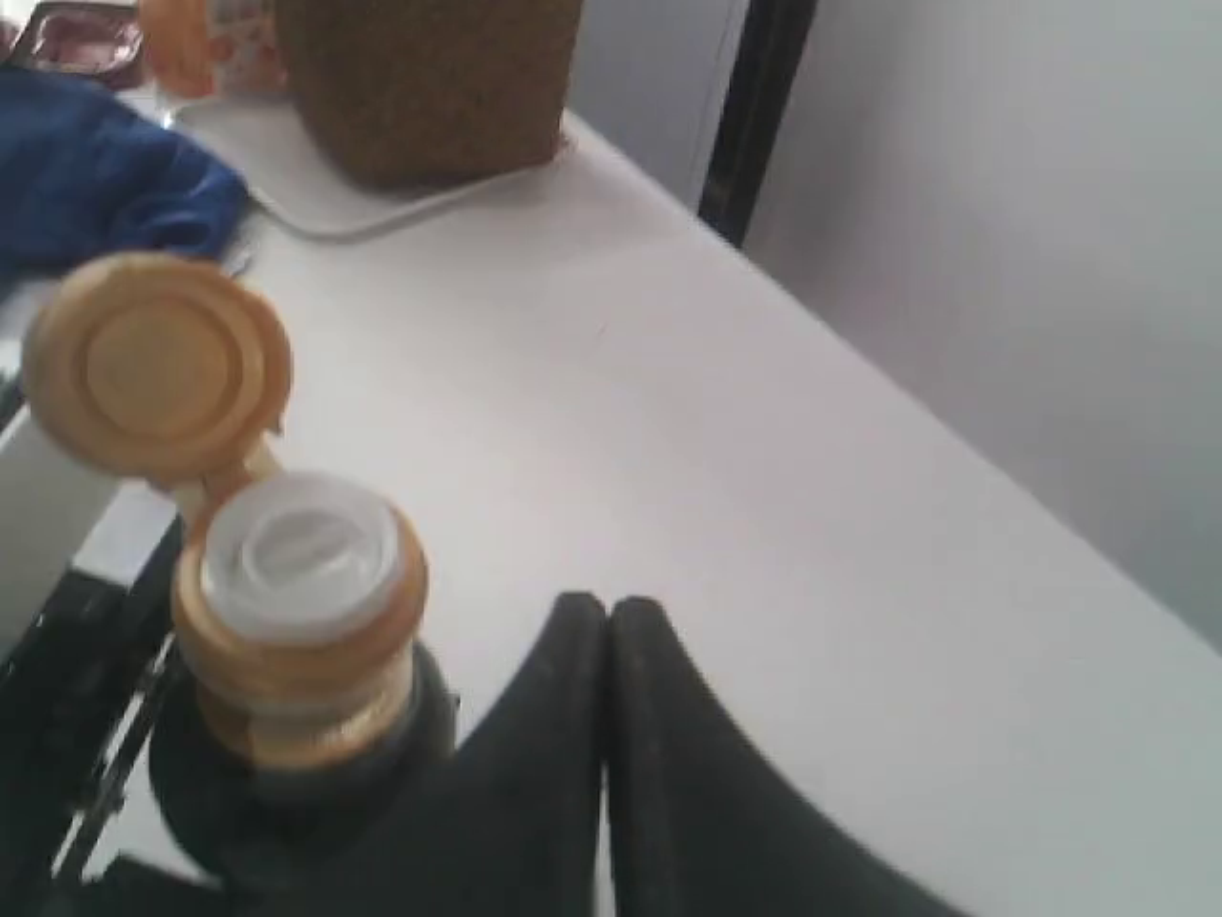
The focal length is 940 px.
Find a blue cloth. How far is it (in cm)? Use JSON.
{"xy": [98, 182], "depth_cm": 54.6}
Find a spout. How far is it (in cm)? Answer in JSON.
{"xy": [298, 554], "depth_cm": 15.8}
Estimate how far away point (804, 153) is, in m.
1.203
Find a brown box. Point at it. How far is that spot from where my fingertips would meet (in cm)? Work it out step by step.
Where the fingertips would meet: at (604, 668), depth ≈ 12.0 cm
Brown box: at (430, 77), depth ≈ 59.9 cm
Ahead = object depth - fingertip depth = 59.9 - 12.0 = 47.9 cm
Right of the fingertips ≈ -11.2 cm
Down from the fingertips ≈ -24.8 cm
Total distance = √(ahead² + right² + down²) = √(47.9² + (-11.2)² + (-24.8)²) = 55.1 cm
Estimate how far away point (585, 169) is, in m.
0.717
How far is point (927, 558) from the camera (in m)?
0.486
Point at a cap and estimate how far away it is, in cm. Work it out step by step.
Position in the image: (157, 362)
Edges: (132, 476), (182, 258)
Apparent size = √((182 - 132)² + (476 - 258)²) = 224 px
True size ≈ 3.7 cm
Depth = focal length × true size / apparent size = 940 × 3.7 / 224 = 15.5 cm
